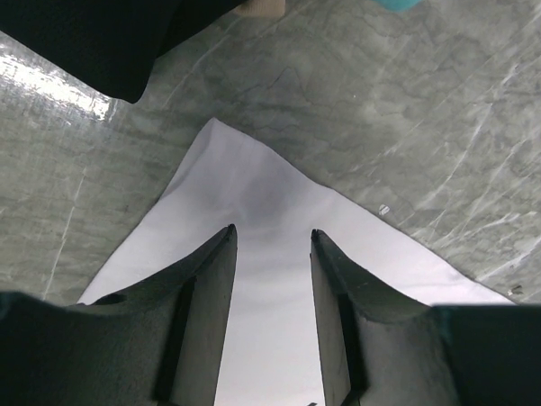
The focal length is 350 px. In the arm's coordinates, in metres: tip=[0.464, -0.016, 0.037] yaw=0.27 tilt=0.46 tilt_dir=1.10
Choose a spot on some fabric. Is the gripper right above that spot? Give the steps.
Fabric: pixel (103, 27)
Going straight down, the gripper lands at: (259, 208)
Offset right in the picture ≈ -0.045 m
Offset up in the picture ≈ 0.083 m
Picture right, in the arm's axes = (cos(yaw), sin(yaw)) = (cos(0.27), sin(0.27)) = (0.964, 0.267)
Picture up, in the arm's axes = (-sin(yaw), cos(yaw)) = (-0.267, 0.964)
Move = offset right × picture right + offset up × picture up = -0.045 × (0.964, 0.267) + 0.083 × (-0.267, 0.964) = (-0.066, 0.068) m
Goal = tip + move = (0.464, -0.016) + (-0.066, 0.068) = (0.398, 0.052) m
Length of the move = √((-0.066)² + 0.068²) = 0.095 m
Lined up (within 0.02 m)? 0.095 ≥ 0.02, so no
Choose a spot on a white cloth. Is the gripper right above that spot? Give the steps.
White cloth: pixel (230, 180)
Going straight down, the gripper lands at: (259, 208)
Offset right in the picture ≈ -0.013 m
Offset up in the picture ≈ 0.017 m
Picture right, in the arm's axes = (cos(yaw), sin(yaw)) = (cos(0.27), sin(0.27)) = (0.964, 0.267)
Picture up, in the arm's axes = (-sin(yaw), cos(yaw)) = (-0.267, 0.964)
Move = offset right × picture right + offset up × picture up = -0.013 × (0.964, 0.267) + 0.017 × (-0.267, 0.964) = (-0.017, 0.013) m
Goal = tip + move = (0.464, -0.016) + (-0.017, 0.013) = (0.447, -0.003) m
Length of the move = √((-0.017)² + 0.013²) = 0.021 m
Lined up (within 0.02 m)? 0.021 ≥ 0.02, so no
